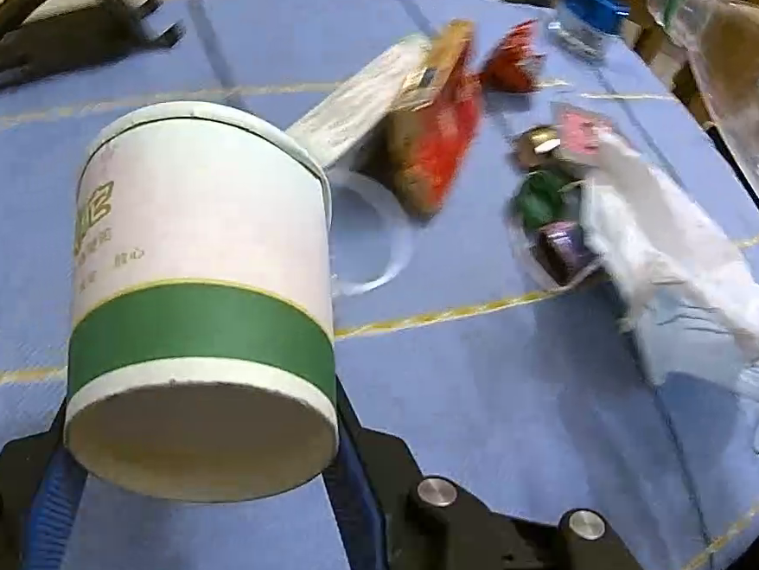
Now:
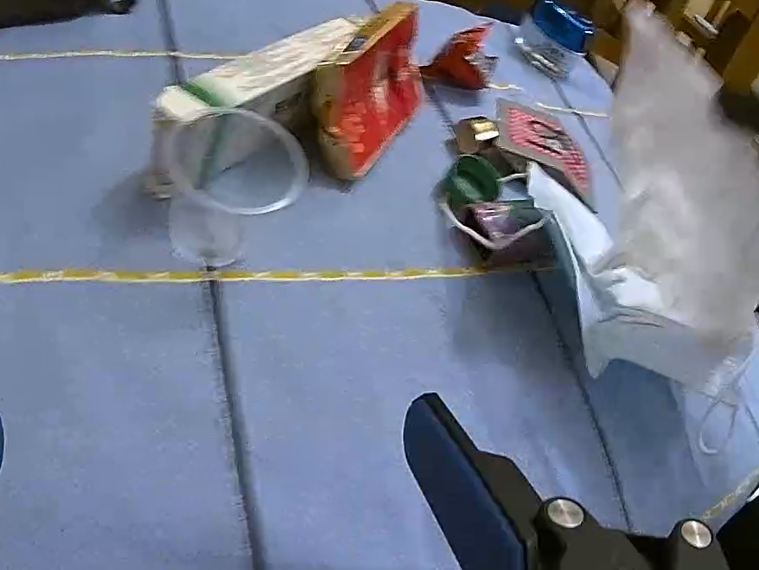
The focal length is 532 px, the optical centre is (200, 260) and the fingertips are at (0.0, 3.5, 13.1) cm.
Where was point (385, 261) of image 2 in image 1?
[472, 296]
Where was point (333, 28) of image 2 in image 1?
[394, 57]
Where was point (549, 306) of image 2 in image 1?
[620, 320]
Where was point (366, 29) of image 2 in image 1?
[432, 59]
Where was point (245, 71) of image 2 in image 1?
[329, 121]
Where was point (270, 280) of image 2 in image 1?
[372, 334]
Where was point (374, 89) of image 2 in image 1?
[440, 116]
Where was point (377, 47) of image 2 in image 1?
[446, 78]
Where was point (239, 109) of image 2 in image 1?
[333, 168]
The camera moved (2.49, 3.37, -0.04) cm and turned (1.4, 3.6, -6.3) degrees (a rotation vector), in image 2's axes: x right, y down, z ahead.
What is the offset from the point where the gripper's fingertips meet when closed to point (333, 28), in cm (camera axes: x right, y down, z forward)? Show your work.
Match in image 1: (394, 57)
Lens distortion: large, but it mostly cancels out here
Corrected for the turn = (394, 57) rotated by (-1.4, -3.6, 6.3) degrees = (375, 96)
Parallax in y = 96 - 28 = 68 px
Pixels from centre = 96 - 260 = -164 px
Depth = (focal length × move down - pixels from centre × move ahead) / parallax = (532 × 3.37 - (-164) × (-0.04)) / 68 = (1792.84 - 6.56) / 68 = 1786.28 / 68 = 26.3 cm
Right of the camera ≈ 7.2 cm
Down from the camera ≈ -12.5 cm
From the fingertips = (right, down, depth) - fingertips = (7.2, -12.5, 26.3) - (0.0, 3.5, 13.1) = (7.2, -16.0, 13.2) cm
Between the fingers? no
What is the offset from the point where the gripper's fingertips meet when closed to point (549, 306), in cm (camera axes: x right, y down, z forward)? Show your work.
Match in image 1: (620, 320)
Lens distortion: too large to triangulate
Estimated depth ≈ 22.1 cm
Right of the camera ≈ 17.2 cm
Down from the camera ≈ 2.3 cm
From the fingertips = (right, down, depth) - fingertips = (17.2, 2.3, 22.1) - (0.0, 3.5, 13.1) = (17.2, -1.2, 9.0) cm
Between the fingers? no
